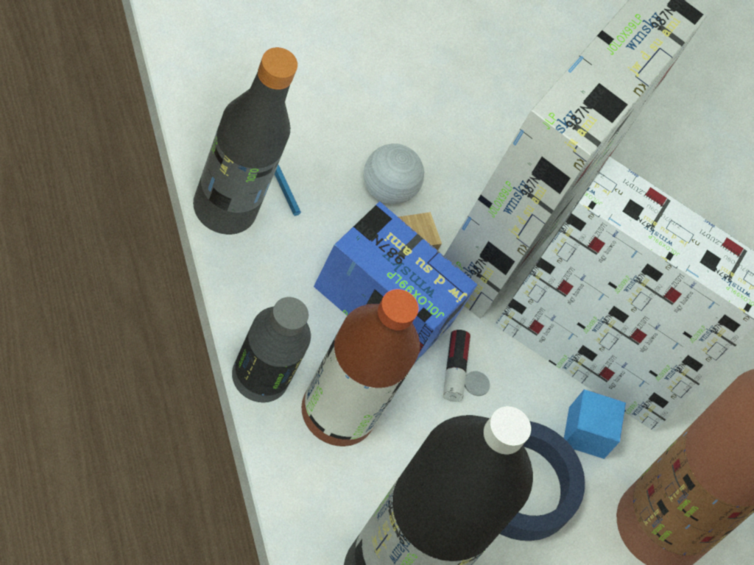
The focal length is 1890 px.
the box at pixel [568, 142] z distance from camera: 1.51 m
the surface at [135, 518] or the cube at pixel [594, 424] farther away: The surface at [135, 518]
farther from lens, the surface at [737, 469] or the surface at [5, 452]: The surface at [5, 452]
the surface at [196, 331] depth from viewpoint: 2.55 m
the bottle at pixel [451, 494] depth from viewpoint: 1.37 m
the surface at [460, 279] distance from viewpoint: 1.66 m
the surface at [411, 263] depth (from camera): 1.66 m
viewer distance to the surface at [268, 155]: 1.61 m
